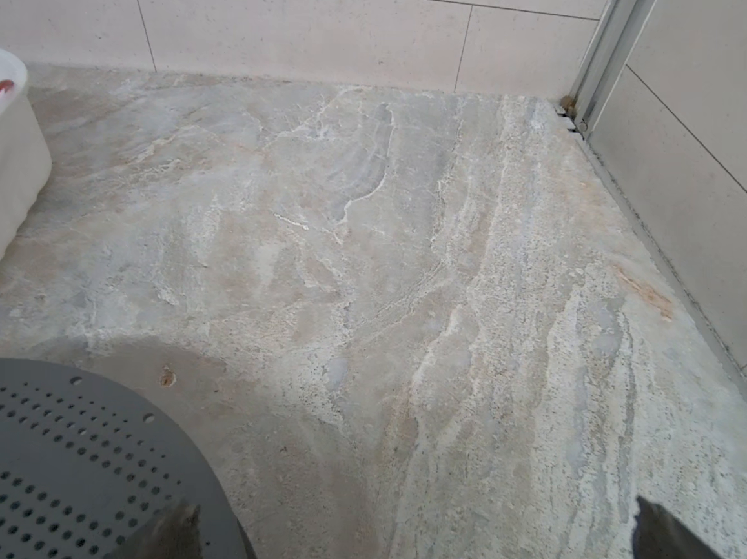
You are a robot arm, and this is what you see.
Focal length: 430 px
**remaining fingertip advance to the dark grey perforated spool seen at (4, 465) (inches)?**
1.4

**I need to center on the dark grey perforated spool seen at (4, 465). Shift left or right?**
left

